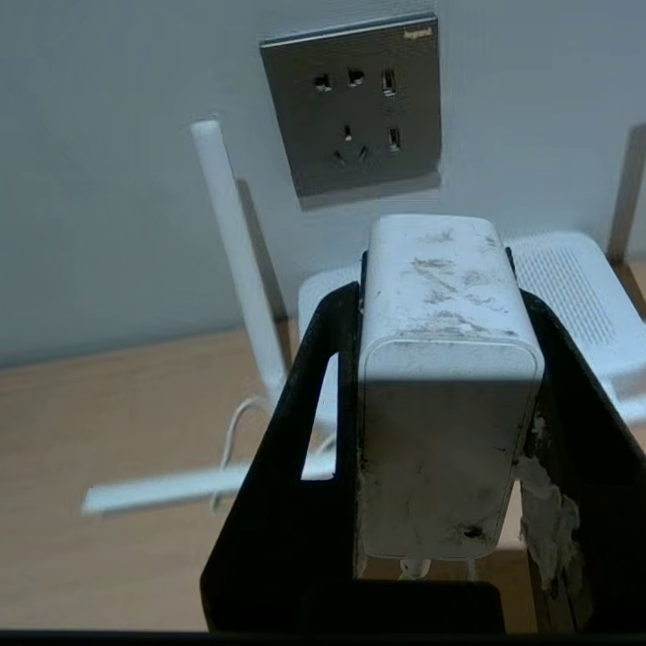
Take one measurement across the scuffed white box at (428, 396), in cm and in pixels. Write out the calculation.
Actual size ≈ 3.2 cm
Endpoints: (360, 396), (536, 396)
Size in pixels = 536 − 360 = 176 px
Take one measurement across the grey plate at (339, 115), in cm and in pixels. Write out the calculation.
Actual size ≈ 8.5 cm
Endpoints: (279, 126), (440, 98)
Size in pixels = √((440 − 279)² + (126 − 98)²) = 163 px
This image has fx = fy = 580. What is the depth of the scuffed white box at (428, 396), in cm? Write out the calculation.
Distance = focal length × actual size / size in pixels = 580 × 3.2 / 176 = 10.5 cm
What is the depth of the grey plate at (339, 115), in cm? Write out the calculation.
Distance = focal length × actual size / size in pixels = 580 × 8.5 / 163 = 30.2 cm
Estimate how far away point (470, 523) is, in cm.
12.3
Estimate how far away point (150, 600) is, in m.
0.323
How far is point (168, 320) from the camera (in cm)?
40.7
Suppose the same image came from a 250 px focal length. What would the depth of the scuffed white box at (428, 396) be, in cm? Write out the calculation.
Distance = focal length × actual size / size in pixels = 250 × 3.2 / 176 = 4.5 cm
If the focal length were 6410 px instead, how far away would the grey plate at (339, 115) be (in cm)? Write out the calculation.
Distance = focal length × actual size / size in pixels = 6410 × 8.5 / 163 = 334.3 cm
